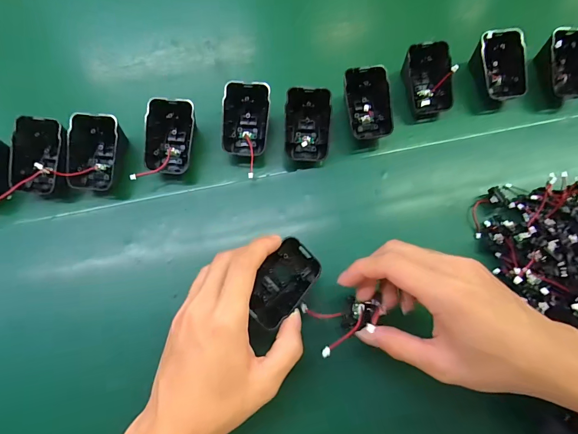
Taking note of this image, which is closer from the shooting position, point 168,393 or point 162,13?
point 168,393

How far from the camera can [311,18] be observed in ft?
4.681

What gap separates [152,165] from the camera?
0.320 metres

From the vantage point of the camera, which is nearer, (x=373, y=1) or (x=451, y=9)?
(x=451, y=9)

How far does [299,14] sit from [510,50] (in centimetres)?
130.2

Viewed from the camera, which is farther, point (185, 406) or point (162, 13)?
point (162, 13)

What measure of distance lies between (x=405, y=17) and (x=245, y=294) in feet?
4.306

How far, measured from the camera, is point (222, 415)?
0.675 ft

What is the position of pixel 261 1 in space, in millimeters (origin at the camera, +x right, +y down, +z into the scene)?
(-120, -936, 1461)

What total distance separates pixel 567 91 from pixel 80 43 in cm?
170.2

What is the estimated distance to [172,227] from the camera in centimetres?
31.3

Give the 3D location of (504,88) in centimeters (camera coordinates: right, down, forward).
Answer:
(22.9, -13.7, 35.6)

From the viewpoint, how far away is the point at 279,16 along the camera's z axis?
4.802ft

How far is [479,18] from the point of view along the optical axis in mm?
950

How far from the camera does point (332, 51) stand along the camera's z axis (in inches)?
56.66

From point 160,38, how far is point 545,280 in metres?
1.684

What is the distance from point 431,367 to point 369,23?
1.419 meters

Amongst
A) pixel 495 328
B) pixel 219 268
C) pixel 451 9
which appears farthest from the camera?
pixel 451 9

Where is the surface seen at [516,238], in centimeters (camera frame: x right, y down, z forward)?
(19.8, 1.9, 29.2)

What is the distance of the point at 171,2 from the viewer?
1.454 meters

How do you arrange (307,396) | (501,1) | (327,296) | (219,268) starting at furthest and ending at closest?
(501,1), (327,296), (307,396), (219,268)

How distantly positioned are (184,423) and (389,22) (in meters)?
1.422

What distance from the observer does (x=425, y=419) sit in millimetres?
259
